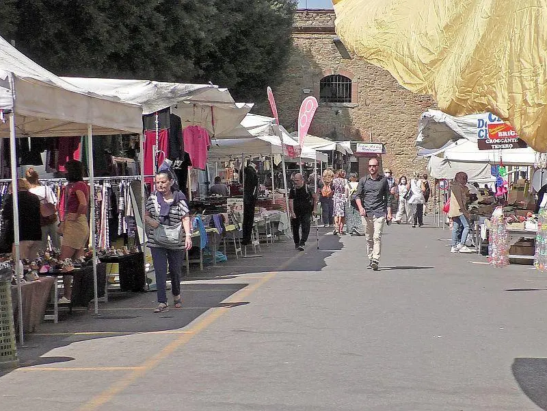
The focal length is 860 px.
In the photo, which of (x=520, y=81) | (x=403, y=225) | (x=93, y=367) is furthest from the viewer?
(x=403, y=225)

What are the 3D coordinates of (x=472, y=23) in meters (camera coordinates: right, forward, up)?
(1.05, 4.51, 0.96)

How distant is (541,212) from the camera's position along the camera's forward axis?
487 inches

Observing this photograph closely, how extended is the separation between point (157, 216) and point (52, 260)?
1455 mm

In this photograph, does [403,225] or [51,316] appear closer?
[51,316]

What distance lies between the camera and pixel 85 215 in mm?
11604

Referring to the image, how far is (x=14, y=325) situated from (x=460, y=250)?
1271 cm

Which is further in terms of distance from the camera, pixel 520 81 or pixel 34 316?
pixel 34 316

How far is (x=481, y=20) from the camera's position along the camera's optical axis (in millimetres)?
4413

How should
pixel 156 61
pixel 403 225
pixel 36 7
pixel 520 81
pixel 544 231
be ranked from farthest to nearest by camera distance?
pixel 403 225, pixel 156 61, pixel 36 7, pixel 544 231, pixel 520 81

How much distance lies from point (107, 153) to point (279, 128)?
711 cm

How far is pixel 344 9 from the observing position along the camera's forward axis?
5.41 meters

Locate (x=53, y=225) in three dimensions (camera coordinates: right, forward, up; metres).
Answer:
(-3.47, 13.52, -0.31)

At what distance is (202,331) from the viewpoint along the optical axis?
9352mm

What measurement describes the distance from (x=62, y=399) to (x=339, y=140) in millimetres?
39191

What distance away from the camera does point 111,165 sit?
570 inches

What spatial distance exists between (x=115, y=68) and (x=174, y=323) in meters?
15.4

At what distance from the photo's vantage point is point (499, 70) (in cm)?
443

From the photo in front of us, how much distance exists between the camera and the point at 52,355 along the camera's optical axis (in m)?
8.24

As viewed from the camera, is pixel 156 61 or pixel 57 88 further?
pixel 156 61

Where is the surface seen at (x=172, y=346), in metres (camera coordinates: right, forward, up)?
(-1.00, 8.50, -1.40)

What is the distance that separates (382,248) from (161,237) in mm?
10564

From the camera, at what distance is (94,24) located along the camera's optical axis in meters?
21.8
